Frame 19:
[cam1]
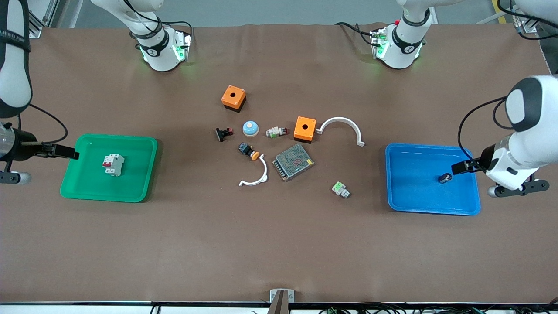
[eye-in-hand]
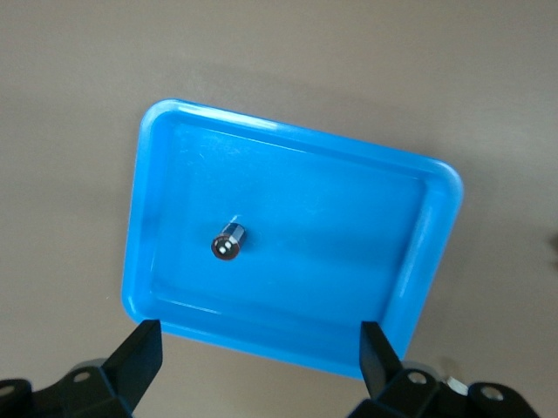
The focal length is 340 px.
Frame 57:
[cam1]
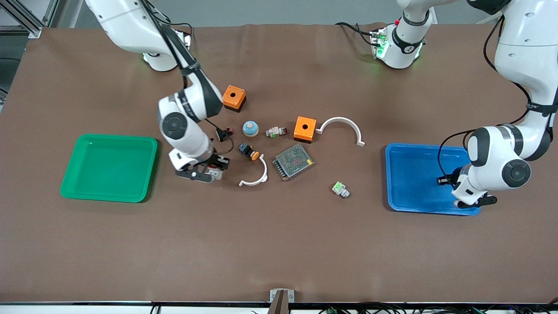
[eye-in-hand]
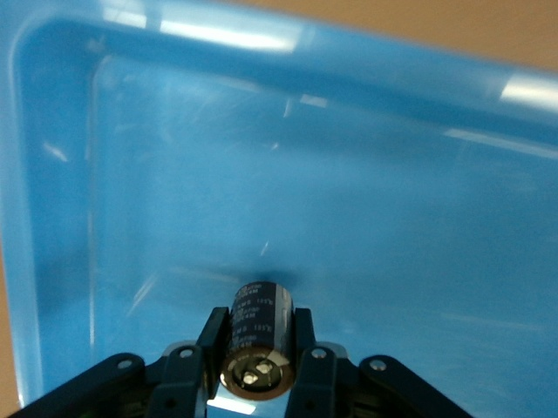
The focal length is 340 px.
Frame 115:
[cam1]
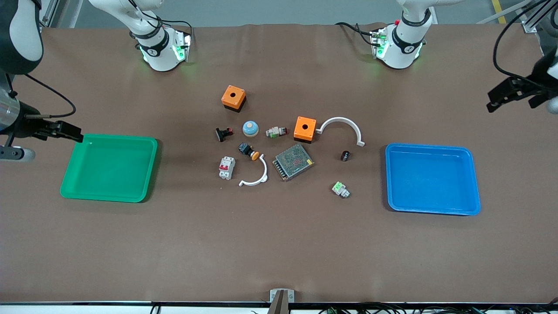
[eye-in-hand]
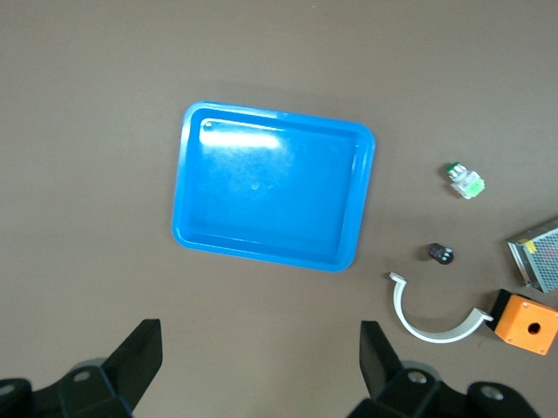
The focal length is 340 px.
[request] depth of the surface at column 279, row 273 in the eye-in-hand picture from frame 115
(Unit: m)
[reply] Approximately 0.640 meters.
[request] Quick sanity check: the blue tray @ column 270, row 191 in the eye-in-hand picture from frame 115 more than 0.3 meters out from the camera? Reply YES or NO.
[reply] YES
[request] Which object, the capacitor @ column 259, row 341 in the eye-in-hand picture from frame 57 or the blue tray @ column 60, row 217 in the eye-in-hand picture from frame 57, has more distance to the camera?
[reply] My answer is the blue tray.
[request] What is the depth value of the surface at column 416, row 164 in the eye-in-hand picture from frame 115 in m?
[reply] Its depth is about 0.600 meters.
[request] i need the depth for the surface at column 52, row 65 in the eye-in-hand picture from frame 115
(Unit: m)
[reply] The depth is 0.612 meters.
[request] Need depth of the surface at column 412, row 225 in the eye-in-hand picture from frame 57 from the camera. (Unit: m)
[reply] I'd say 0.153 meters.
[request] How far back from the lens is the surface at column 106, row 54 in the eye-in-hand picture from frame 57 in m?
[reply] That's 0.138 meters.
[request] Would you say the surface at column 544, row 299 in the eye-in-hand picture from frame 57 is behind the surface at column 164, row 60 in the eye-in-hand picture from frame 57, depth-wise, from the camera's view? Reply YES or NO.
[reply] YES
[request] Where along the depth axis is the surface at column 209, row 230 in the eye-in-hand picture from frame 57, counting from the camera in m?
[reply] About 0.163 meters from the camera.
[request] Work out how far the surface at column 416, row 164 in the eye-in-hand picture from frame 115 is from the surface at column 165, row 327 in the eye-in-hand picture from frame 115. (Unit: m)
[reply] My estimate is 0.570 meters.
